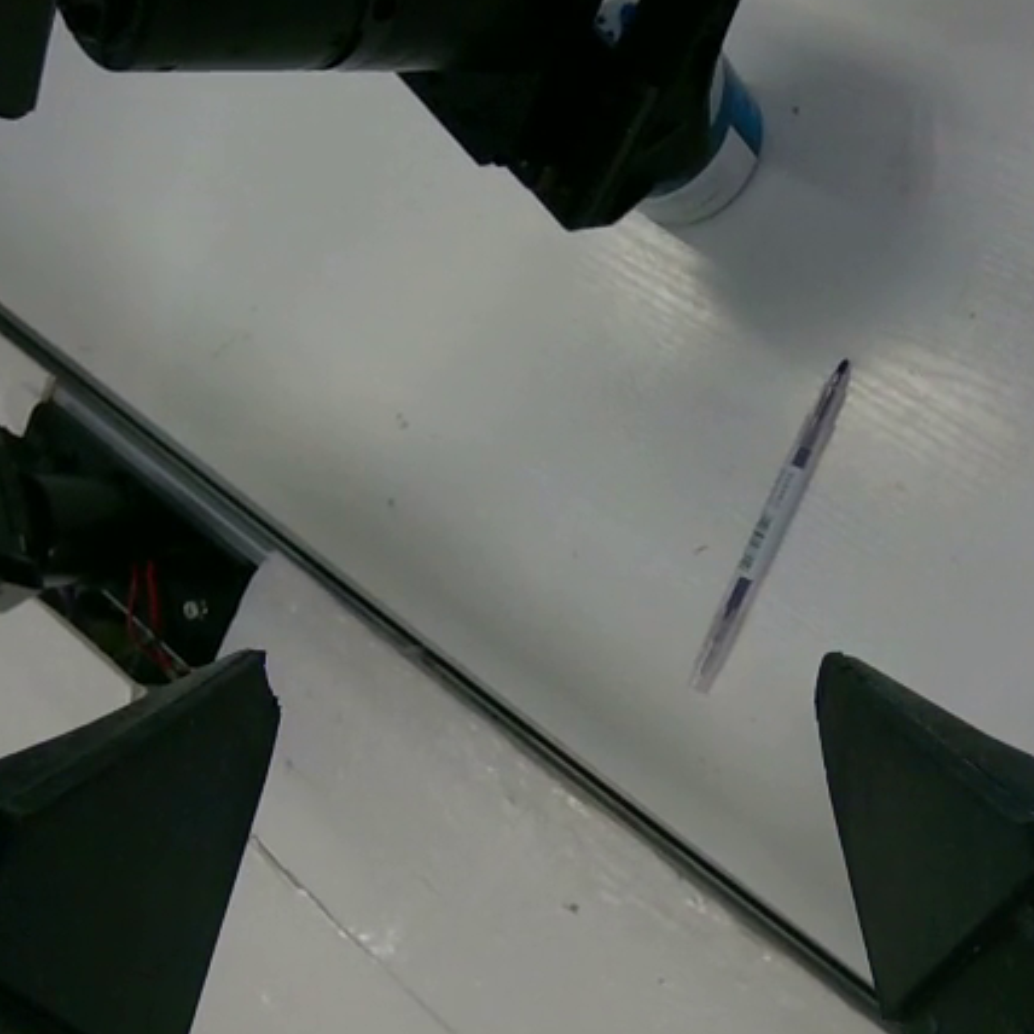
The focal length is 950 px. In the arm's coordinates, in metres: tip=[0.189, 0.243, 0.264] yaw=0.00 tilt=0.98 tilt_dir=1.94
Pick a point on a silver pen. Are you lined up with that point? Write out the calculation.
Silver pen: pixel (817, 426)
Spot straight below the gripper: (867, 612)
Offset right in the image: about -0.017 m
Offset up in the image: about 0.073 m
Image right, in the arm's axes = (cos(yaw), sin(yaw)) = (cos(0.00), sin(0.00)) = (1.000, 0.000)
Image up, in the arm's axes = (-sin(yaw), cos(yaw)) = (0.000, 1.000)
Move = offset right * image right + offset up * image up = -0.017 * (1.000, 0.000) + 0.073 * (0.000, 1.000) = (-0.017, 0.073) m
Target = tip + move = (0.189, 0.243) + (-0.017, 0.073) = (0.172, 0.316) m
Distance to move = sqrt((-0.017)^2 + 0.073^2) = 0.075 m
Lined up (within 0.02 m)? 0.075 >= 0.02, so no
